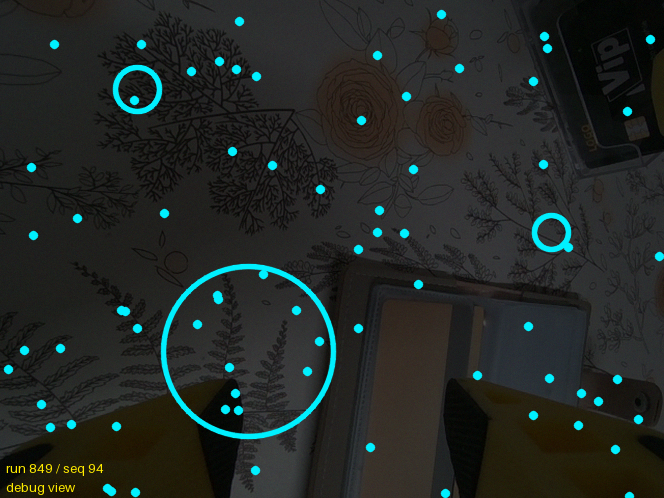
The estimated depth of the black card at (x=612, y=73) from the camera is 19.2cm.
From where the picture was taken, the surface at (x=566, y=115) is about 21.7cm away.
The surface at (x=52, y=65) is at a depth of 11.4cm.
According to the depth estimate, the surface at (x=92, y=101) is 11.9cm from the camera.
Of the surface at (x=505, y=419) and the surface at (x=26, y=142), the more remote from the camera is the surface at (x=26, y=142).
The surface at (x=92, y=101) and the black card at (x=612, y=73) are 22.2cm apart.
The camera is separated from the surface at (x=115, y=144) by 12.2cm.
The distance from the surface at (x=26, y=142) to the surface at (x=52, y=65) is 2.3cm.
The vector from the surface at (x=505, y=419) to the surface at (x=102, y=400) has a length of 11.5cm.
